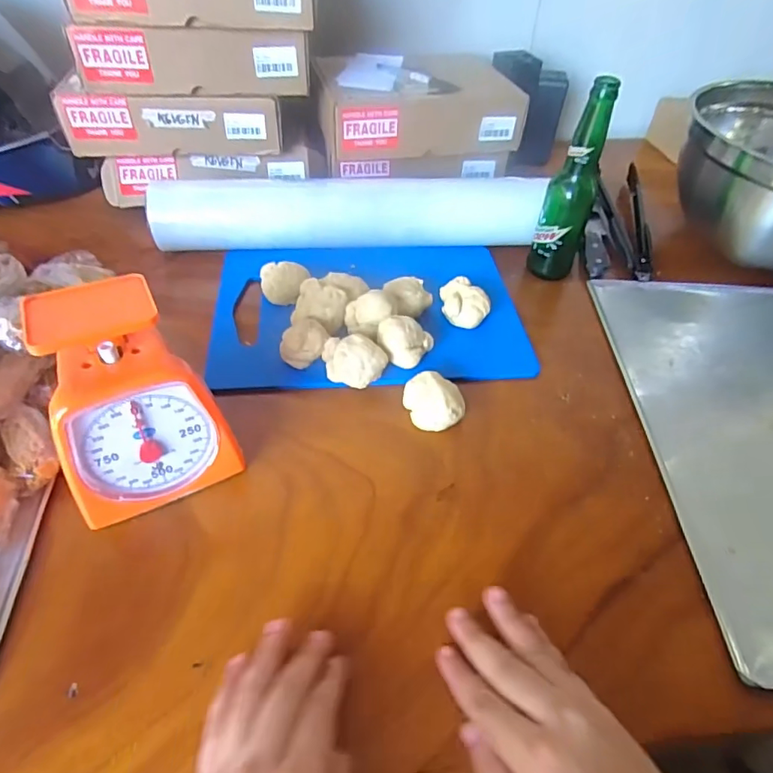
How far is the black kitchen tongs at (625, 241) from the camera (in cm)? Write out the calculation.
Edge pixels: (629, 164), (652, 277)
Physical size ≈ 16.5 cm
Size in the image = √((652 − 629)² + (277 − 164)²) = 115 px
Focal length ≈ 510 px
Depth = focal length × physical size ÷ size in the image = 510 × 16.5 ÷ 115 = 73.2 cm
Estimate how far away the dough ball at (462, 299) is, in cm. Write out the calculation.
Edge pixels: (465, 276), (465, 329)
Physical size ≈ 5.8 cm
Size in the image = 329 − 276 = 53 px
Depth = focal length × physical size ÷ size in the image = 510 × 5.8 ÷ 53 = 55.8 cm
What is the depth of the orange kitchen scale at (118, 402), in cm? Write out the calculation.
Edge pixels: (72, 286), (163, 506)
Physical size ≈ 17.9 cm
Size in the image = √((163 − 72)² + (506 − 286)²) = 238 px
Depth = focal length × physical size ÷ size in the image = 510 × 17.9 ÷ 238 = 38.4 cm
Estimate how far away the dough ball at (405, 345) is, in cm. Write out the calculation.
Edge pixels: (382, 320), (421, 360)
Physical size ≈ 5.5 cm
Size in the image = √((421 − 382)² + (360 − 320)²) = 56 px
Depth = focal length × physical size ÷ size in the image = 510 × 5.5 ÷ 56 = 50.1 cm
